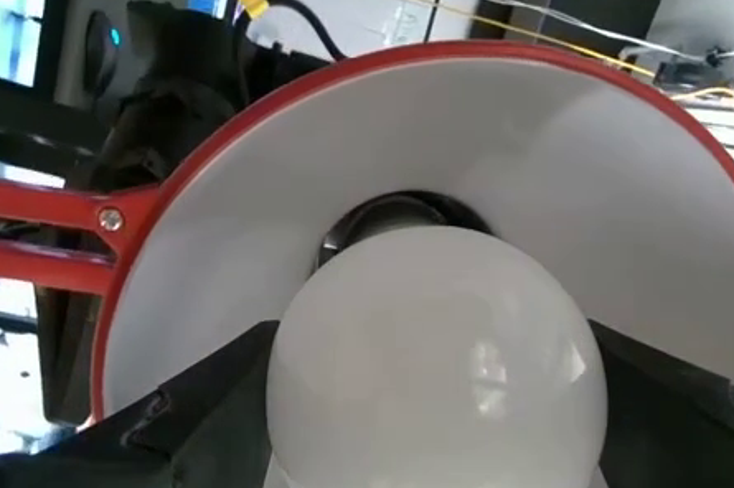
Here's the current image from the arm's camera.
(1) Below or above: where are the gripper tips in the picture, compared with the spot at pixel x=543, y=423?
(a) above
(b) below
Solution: a
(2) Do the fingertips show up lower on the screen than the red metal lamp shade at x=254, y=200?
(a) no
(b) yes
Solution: b
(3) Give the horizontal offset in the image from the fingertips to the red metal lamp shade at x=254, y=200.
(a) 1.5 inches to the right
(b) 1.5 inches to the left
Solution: b
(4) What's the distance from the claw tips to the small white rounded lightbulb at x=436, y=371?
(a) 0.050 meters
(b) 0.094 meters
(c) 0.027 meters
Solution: c
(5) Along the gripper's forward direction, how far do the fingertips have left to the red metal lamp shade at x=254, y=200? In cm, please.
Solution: 2.1 centimeters
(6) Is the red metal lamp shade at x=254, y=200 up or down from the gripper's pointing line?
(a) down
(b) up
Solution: b
